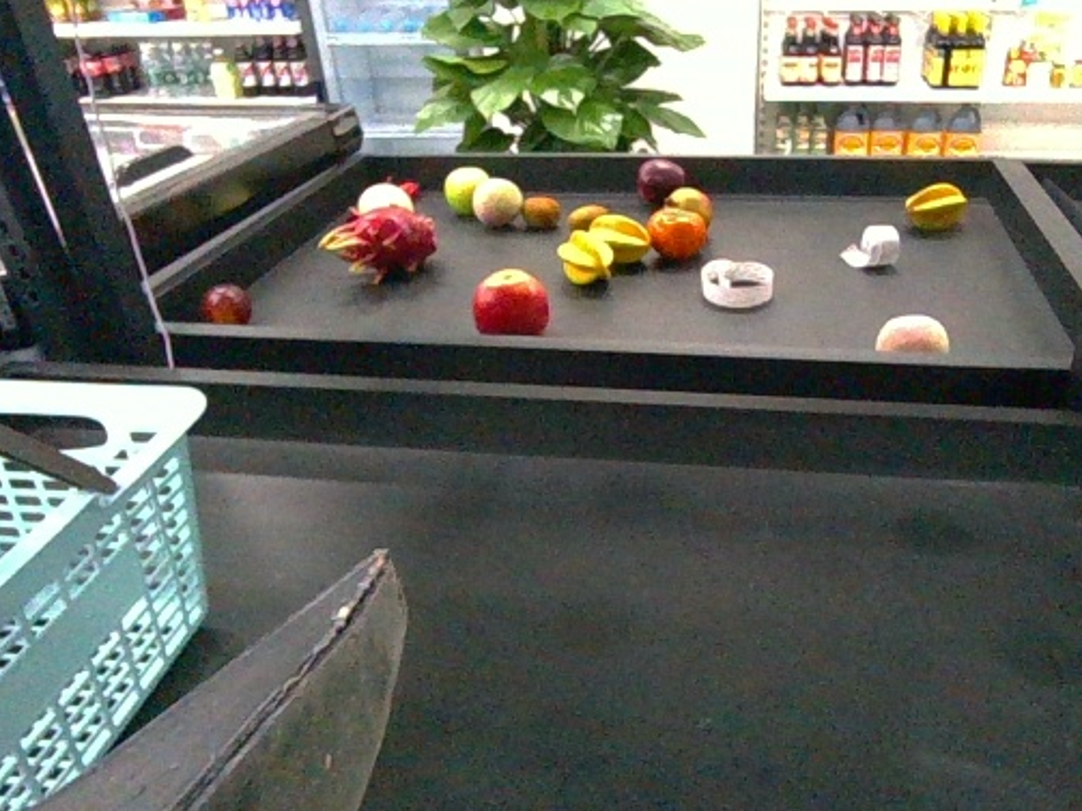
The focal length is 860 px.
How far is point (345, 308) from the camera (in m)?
1.238
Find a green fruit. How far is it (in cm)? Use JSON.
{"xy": [465, 177], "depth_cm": 159.9}
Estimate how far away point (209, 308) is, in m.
1.158
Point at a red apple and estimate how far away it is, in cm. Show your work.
Location: (508, 300)
Edge pixels: (474, 302), (547, 302)
Size in the image = 547 - 474 = 73 px
Actual size ≈ 9.3 cm
Distance = focal length * actual size / size in the image = 860 * 9.3 / 73 = 109.6 cm
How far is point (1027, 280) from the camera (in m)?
1.231
